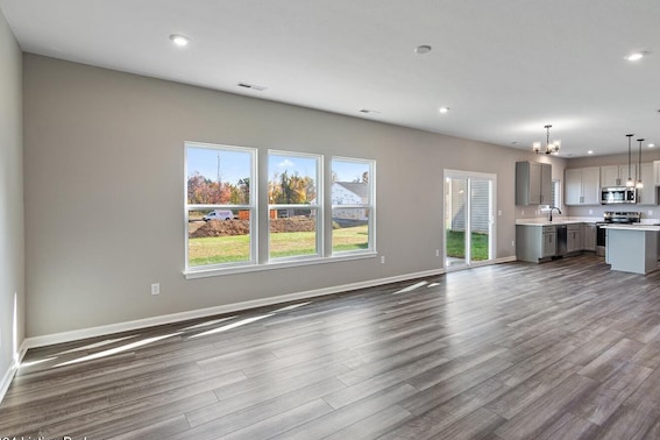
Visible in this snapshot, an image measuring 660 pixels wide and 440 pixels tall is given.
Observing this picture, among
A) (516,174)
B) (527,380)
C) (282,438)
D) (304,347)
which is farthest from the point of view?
(516,174)

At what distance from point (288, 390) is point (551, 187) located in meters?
9.27

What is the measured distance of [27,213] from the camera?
11.2 ft

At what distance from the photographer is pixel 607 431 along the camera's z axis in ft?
6.63

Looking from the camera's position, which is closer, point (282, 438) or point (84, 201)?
point (282, 438)

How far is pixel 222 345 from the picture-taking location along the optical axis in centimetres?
346

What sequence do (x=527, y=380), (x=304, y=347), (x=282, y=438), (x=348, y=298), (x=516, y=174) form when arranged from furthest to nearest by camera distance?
(x=516, y=174) > (x=348, y=298) > (x=304, y=347) > (x=527, y=380) > (x=282, y=438)

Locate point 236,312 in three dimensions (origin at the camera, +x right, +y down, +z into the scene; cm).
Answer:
(-117, 117, 448)

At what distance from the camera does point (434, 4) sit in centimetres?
243

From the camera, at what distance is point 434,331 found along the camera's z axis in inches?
146

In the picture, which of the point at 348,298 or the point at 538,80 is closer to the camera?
the point at 538,80

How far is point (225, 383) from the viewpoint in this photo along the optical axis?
8.94 ft

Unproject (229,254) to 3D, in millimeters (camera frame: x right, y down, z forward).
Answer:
(-1292, 446, 4614)

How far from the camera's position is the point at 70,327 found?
363 centimetres

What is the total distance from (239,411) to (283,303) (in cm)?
252

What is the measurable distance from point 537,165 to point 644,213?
3258mm

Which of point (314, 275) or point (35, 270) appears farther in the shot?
point (314, 275)

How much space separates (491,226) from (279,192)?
5.28 metres

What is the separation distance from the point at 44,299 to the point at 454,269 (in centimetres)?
647

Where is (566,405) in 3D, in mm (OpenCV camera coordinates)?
(1595, 1252, 2289)

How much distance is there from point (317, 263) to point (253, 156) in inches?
70.7

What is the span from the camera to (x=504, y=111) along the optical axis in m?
5.11

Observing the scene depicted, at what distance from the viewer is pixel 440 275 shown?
6697 mm
